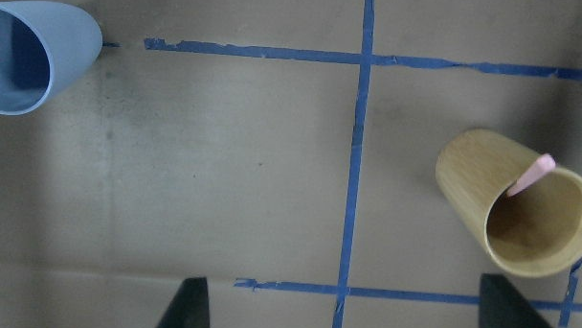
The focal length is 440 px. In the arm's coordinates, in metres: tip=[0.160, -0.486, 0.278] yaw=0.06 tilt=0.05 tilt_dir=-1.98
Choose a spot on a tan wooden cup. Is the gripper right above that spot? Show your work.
Tan wooden cup: at (537, 231)
Spot straight below the gripper: (328, 145)
Offset right in the picture ~ 0.169 m
Offset up in the picture ~ -0.058 m
Picture right, in the arm's axes = (cos(yaw), sin(yaw)) = (cos(0.06), sin(0.06)) = (0.998, 0.060)
Picture up, in the arm's axes = (-sin(yaw), cos(yaw)) = (-0.060, 0.998)
Move = offset right * picture right + offset up * picture up = 0.169 * (0.998, 0.060) + (-0.058) * (-0.060, 0.998) = (0.172, -0.048) m
Goal = tip + move = (0.160, -0.486) + (0.172, -0.048) = (0.332, -0.534) m
Distance to move = sqrt(0.172**2 + (-0.048)**2) = 0.179 m
Lined up (within 0.02 m)? 0.179 >= 0.02, so no
